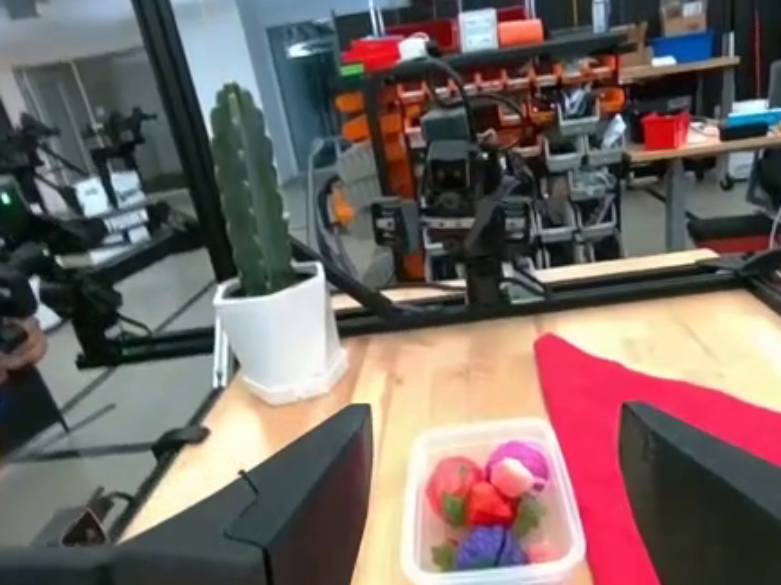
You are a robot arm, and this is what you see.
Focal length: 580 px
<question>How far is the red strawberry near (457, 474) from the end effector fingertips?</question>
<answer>14.6 inches</answer>
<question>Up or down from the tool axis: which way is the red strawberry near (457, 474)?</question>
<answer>down</answer>
